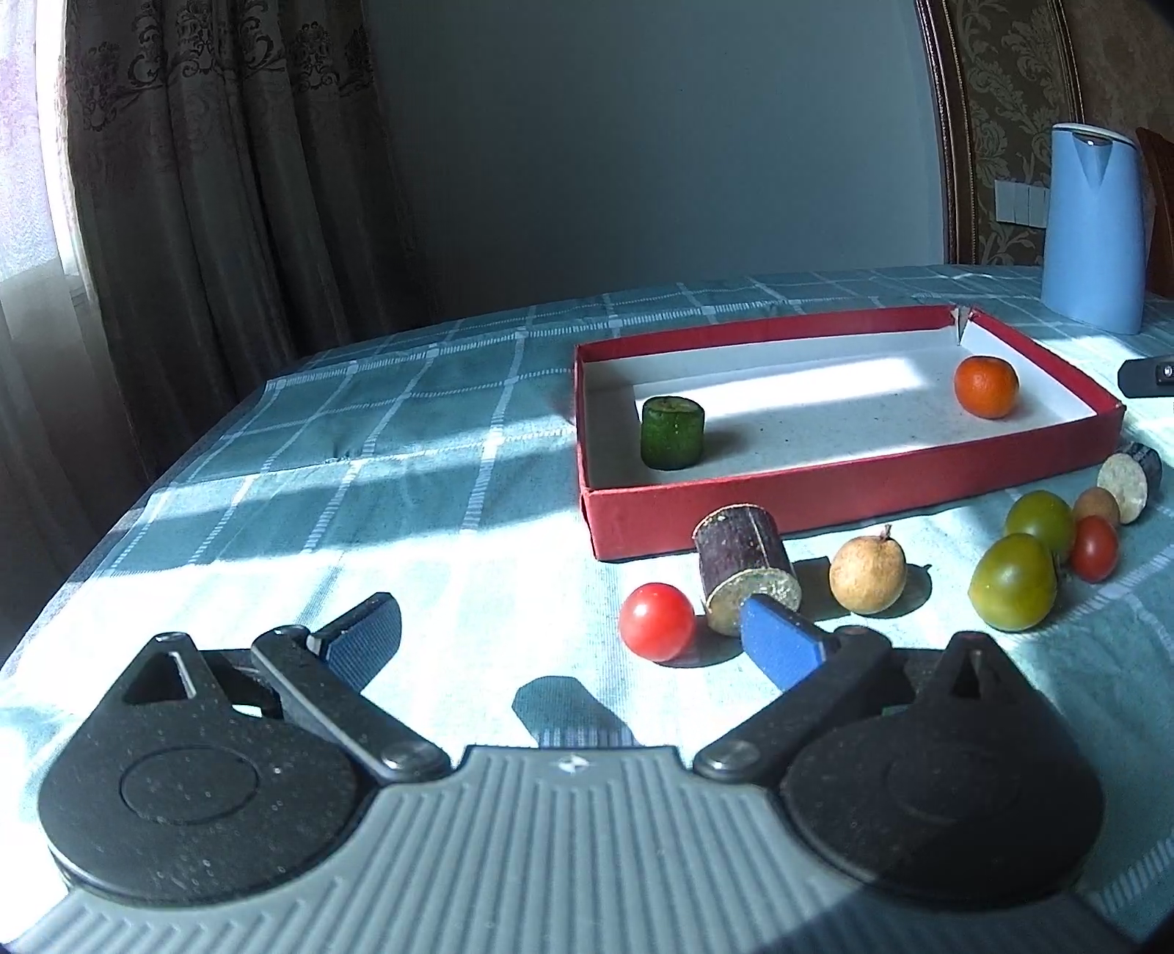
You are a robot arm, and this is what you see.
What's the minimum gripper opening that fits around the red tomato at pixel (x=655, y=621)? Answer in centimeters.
About 2.4 centimeters
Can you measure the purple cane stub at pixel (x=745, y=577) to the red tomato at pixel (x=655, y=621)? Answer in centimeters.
About 3.1 centimeters
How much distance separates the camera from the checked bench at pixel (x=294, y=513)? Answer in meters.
About 0.295 meters
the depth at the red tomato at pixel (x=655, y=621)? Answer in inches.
About 6.5 inches
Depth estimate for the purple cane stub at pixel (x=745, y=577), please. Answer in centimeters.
About 16.3 centimeters
